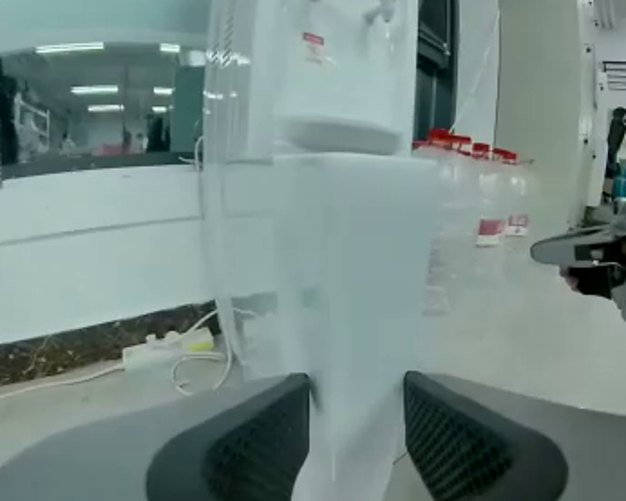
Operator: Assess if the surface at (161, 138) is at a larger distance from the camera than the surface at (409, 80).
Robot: Yes.
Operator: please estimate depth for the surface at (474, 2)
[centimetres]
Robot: 99.9
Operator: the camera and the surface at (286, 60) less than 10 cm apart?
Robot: No.
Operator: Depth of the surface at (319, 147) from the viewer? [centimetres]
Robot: 34.0
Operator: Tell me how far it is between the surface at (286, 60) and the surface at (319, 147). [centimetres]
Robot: 12.5
